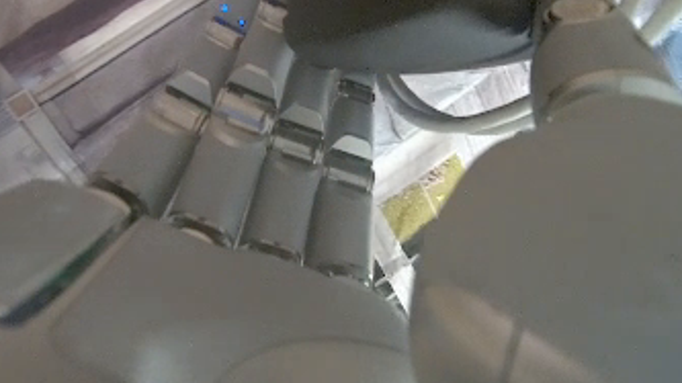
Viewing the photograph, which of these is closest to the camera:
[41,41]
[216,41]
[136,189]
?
[136,189]

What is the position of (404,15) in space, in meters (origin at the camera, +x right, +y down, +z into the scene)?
(0.014, -0.038, 0.104)

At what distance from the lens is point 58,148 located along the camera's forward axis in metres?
0.500

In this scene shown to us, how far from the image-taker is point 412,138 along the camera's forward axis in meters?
0.712

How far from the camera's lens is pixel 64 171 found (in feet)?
1.673

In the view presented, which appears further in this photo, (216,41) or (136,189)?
(216,41)

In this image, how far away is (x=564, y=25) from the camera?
3.45 inches

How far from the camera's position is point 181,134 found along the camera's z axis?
0.105m

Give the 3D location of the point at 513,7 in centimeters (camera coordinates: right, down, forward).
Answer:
(3.7, -3.7, 9.9)

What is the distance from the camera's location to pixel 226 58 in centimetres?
12.1

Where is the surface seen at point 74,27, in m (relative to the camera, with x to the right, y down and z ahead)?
(-0.296, -0.168, 0.466)

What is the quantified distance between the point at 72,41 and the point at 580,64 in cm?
53.4

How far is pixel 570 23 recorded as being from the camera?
87 mm

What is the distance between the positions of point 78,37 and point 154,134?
469 mm

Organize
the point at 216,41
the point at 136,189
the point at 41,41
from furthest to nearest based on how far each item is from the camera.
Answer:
the point at 41,41 > the point at 216,41 > the point at 136,189

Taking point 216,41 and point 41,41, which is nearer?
point 216,41

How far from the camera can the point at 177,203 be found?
3.85 inches

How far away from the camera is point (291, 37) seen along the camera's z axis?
119 mm

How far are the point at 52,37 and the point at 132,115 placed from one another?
114 mm

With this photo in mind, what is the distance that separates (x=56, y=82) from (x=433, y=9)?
0.514 metres

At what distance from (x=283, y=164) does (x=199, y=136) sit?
23mm

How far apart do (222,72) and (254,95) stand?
0.036ft
